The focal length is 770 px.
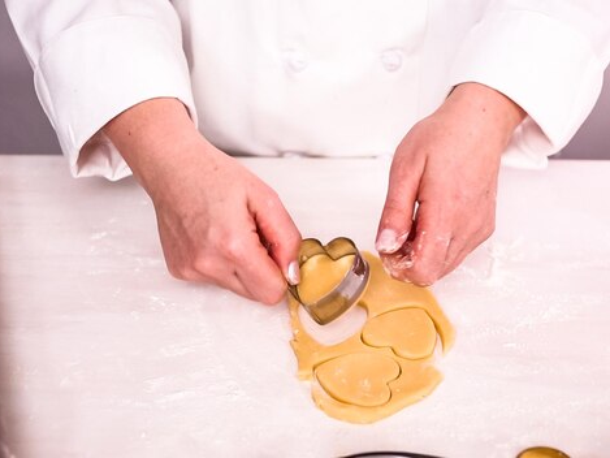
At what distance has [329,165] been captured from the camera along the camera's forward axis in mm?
965

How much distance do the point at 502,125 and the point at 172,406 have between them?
1.45 feet

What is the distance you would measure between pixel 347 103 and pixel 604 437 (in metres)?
0.49

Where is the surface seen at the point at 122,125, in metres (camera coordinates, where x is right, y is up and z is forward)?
(-0.19, 0.11, 0.79)

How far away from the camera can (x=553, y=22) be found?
2.76ft

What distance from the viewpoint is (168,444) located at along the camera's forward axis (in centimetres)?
64

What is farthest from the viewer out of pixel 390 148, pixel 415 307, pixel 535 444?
pixel 390 148

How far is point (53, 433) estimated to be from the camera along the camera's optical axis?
65cm

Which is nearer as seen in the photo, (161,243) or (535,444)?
(535,444)

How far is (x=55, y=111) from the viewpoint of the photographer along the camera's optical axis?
838 millimetres

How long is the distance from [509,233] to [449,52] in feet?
0.80

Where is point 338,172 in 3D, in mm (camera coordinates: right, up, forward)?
(42, 70, 953)

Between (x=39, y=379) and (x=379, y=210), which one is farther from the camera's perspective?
(x=379, y=210)

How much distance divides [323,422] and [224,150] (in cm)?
46

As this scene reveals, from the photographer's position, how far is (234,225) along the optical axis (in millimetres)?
715

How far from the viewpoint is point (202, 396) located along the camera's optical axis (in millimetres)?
680

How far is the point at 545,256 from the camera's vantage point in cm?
84

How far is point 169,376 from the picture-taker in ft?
2.28

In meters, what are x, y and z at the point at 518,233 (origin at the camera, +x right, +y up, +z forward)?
(0.24, -0.01, 0.87)

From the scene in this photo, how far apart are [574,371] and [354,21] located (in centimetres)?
45

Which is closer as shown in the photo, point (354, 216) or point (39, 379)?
point (39, 379)

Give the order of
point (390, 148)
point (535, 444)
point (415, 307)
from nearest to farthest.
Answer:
1. point (535, 444)
2. point (415, 307)
3. point (390, 148)

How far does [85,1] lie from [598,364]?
638 mm
